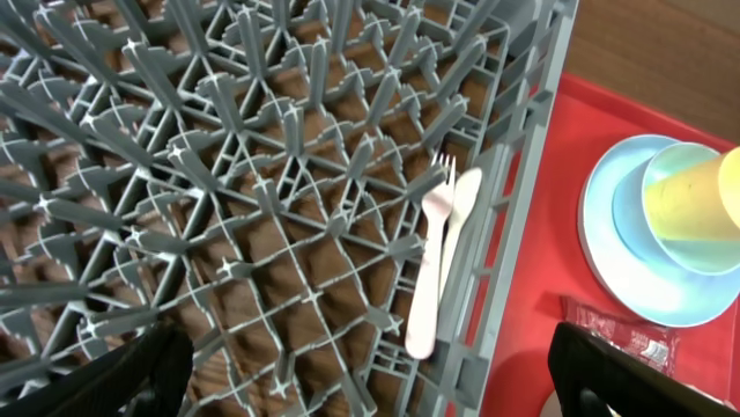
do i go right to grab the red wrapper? Yes.
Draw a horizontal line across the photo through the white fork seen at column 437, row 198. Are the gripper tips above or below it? Below.
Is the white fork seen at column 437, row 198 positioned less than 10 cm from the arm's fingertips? No.
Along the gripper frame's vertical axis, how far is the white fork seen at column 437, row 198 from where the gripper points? Down 5.4 cm.
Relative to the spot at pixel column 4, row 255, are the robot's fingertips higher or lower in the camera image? Lower.
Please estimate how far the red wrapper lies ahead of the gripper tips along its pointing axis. 18.3 cm.
